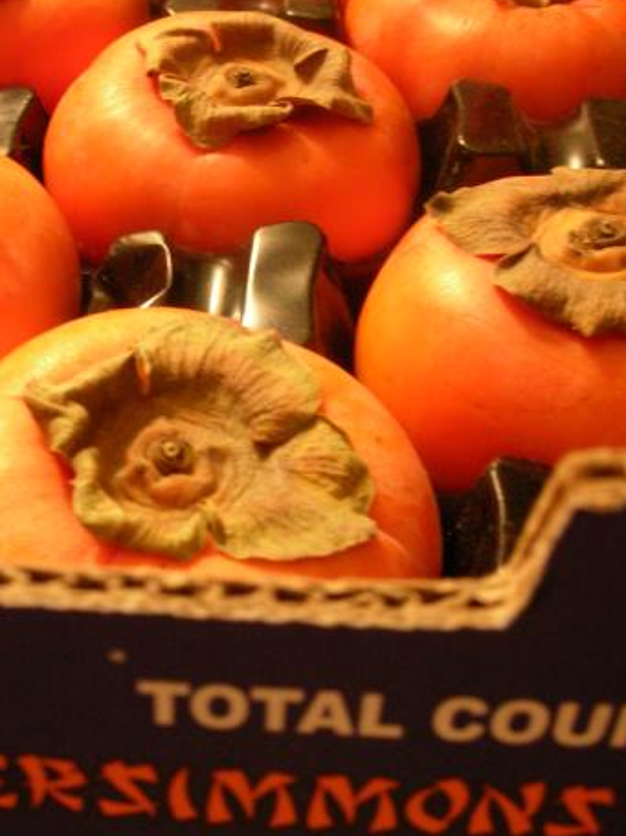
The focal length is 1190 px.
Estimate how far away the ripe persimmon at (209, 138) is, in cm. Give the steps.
Edge pixels: (45, 133), (418, 140)
Actual size ≈ 7.9 cm
Size in pixels = sqrt((418 - 45)^2 + (140 - 133)^2) = 373 px
Distance from the camera = focal length * actual size / size in pixels = 1190 * 7.9 / 373 = 25.2 cm
